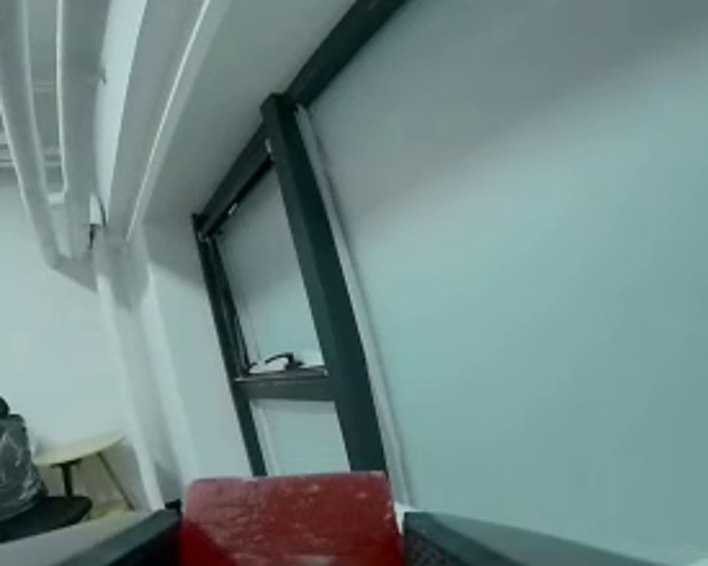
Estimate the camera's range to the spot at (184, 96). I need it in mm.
roughly 1021 millimeters
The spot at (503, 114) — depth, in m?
roughly 0.719 meters
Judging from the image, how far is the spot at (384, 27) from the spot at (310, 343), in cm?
roughly 102.9 centimeters
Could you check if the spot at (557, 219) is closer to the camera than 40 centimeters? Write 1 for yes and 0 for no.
0
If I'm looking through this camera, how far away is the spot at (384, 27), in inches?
roughly 35.4 inches
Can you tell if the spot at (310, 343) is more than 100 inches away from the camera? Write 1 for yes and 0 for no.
0
